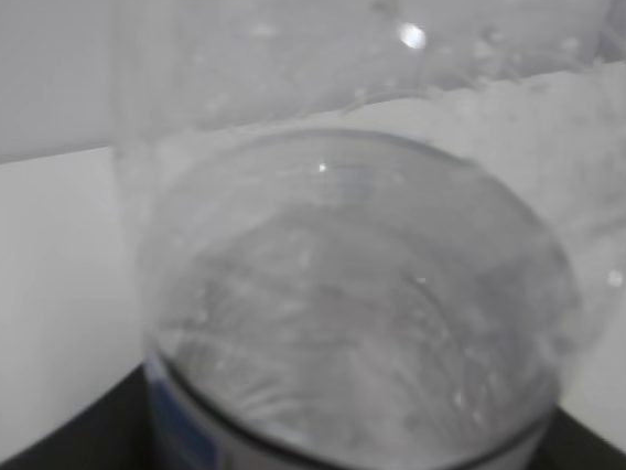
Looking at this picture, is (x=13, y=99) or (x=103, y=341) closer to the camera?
(x=103, y=341)

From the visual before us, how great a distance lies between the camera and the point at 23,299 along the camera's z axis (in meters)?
0.265

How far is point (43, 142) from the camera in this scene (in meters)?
0.372

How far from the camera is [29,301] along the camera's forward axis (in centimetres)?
26.5

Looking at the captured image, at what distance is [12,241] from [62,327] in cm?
7.1

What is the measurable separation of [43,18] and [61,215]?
12.6 cm

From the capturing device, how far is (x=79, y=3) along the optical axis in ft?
1.097

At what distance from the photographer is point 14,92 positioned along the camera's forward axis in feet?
1.160

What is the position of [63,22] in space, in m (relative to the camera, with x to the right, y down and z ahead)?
(-0.156, -0.133, 0.339)

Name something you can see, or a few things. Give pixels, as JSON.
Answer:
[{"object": "bottle", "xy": [353, 292]}]

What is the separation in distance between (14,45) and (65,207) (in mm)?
111

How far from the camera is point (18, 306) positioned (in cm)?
26.2

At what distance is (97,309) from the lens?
26.9 centimetres

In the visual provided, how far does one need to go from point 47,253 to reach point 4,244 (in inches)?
0.89

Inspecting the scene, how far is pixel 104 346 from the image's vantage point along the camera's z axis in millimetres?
252

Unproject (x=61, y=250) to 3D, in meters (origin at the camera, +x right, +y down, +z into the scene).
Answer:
(-0.135, 0.008, 0.296)
